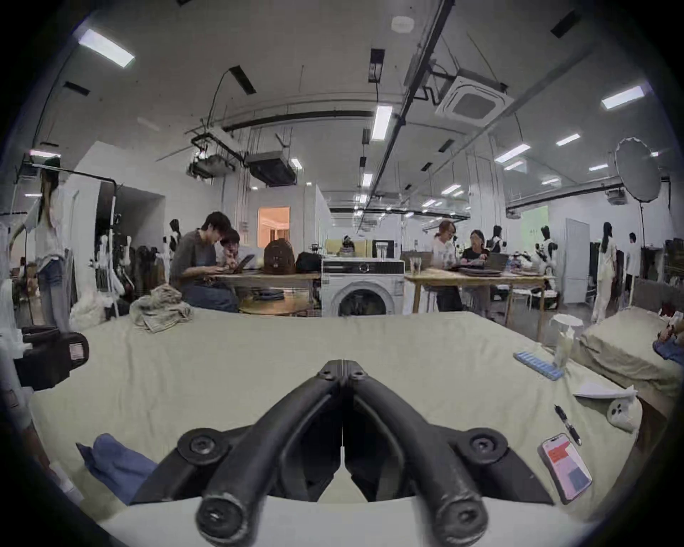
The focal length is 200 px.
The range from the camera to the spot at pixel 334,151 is 636 centimeters.
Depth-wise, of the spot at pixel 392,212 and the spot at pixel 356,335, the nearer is the spot at pixel 356,335.
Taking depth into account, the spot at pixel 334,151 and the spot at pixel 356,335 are 724 centimeters apart.
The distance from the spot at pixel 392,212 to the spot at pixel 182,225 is 726 centimeters.
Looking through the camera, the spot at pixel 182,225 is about 404 centimeters away.
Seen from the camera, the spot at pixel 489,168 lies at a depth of 485 centimeters.
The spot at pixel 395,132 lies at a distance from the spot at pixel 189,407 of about 503 centimeters.
